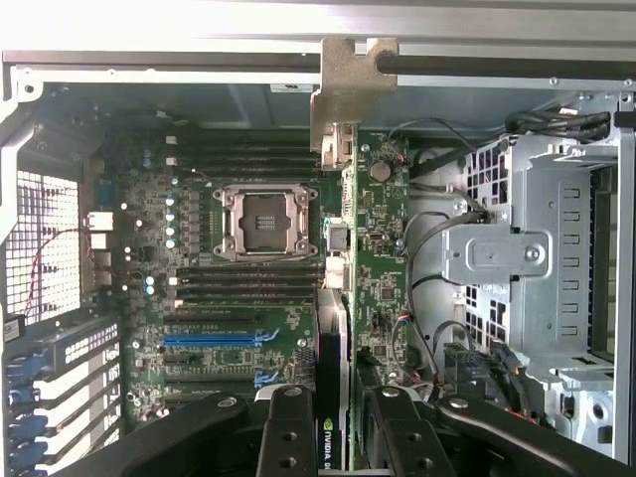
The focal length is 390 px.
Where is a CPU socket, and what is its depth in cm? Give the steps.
Position in the image: (265, 216)
Opposite edges: (223, 222), (308, 222)
Size in pixels = 308 - 223 = 85 px
True size: about 8.3 cm
Depth = focal length * true size / size in pixels = 390 * 8.3 / 85 = 38.1 cm
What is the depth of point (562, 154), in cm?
26.6
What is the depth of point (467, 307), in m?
0.401
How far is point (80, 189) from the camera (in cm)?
34.8
